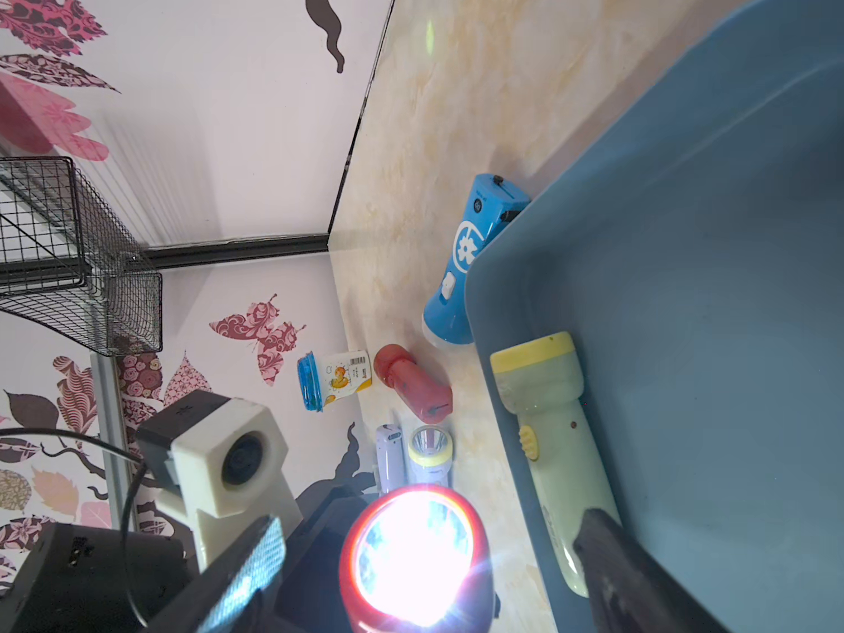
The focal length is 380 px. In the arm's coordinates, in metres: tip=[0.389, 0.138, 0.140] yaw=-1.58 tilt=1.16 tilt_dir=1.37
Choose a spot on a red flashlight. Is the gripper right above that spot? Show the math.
Red flashlight: pixel (416, 568)
Where the gripper would land: (738, 423)
Gap right in the picture ≈ -0.010 m
Gap up in the picture ≈ -0.019 m
Picture right, in the arm's axes = (cos(yaw), sin(yaw)) = (cos(-1.58), sin(-1.58)) = (-0.009, -1.000)
Picture up, in the arm's axes = (-sin(yaw), cos(yaw)) = (1.000, -0.009)
Move = gap right · picture right + gap up · picture up = -0.010 · (-0.009, -1.000) + (-0.019) · (1.000, -0.009) = (-0.019, 0.010) m
New position = tip + move = (0.389, 0.138) + (-0.019, 0.010) = (0.370, 0.148) m
Length of the move = √((-0.019)² + 0.010²) = 0.021 m
Lined up (within 0.02 m)? 0.021 ≥ 0.02, so no
